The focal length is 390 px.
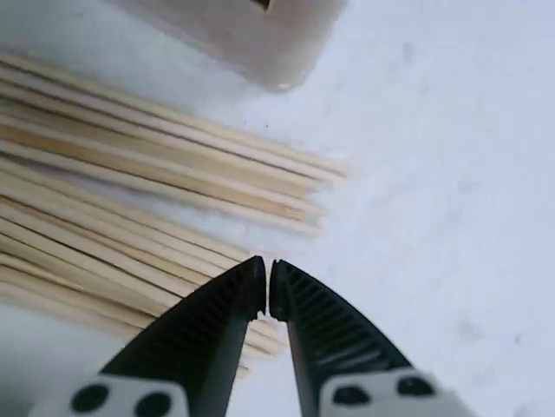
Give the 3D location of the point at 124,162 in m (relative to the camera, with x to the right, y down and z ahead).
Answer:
(-0.079, -0.022, 0.191)

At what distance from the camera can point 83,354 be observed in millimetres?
181

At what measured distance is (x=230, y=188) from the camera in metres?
0.203

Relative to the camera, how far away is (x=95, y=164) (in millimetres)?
189

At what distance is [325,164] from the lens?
0.705 feet

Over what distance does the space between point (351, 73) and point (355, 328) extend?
16.5 cm

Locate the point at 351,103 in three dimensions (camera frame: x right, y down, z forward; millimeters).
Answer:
(37, -59, 220)

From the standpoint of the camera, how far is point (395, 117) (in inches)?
8.88

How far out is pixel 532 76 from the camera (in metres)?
0.246

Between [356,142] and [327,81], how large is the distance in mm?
38

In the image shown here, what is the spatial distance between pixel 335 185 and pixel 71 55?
0.148 m

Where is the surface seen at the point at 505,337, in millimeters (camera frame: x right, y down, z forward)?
(129, 76, 231)

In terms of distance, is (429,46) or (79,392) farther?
(429,46)

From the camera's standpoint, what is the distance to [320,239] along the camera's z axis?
0.214m

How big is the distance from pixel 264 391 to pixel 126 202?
0.393 feet

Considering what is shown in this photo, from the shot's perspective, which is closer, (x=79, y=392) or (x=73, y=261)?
(x=79, y=392)

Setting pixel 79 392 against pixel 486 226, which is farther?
pixel 486 226

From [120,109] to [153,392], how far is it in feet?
0.509

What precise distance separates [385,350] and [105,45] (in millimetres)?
192

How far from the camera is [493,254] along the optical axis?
0.232 m

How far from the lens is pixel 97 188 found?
189mm
